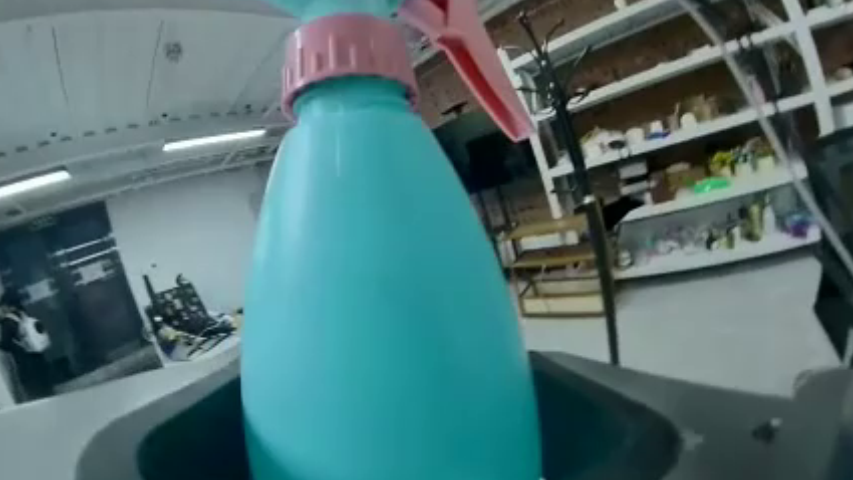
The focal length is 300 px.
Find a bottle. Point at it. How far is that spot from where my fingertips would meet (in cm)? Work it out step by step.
Where the fingertips would meet: pixel (407, 347), depth ≈ 11.0 cm
Bottle: pixel (386, 374), depth ≈ 6.5 cm
Forward = object depth − fingertip depth = 6.5 − 11.0 = -4.5 cm
Right of the fingertips ≈ -0.8 cm
Down from the fingertips ≈ -1.5 cm
Distance = √(forward² + right² + down²) = √((-4.5)² + (-0.8)² + (-1.5)²) = 4.8 cm
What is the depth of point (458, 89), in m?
3.26
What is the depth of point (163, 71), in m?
2.27
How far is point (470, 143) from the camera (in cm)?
293.8
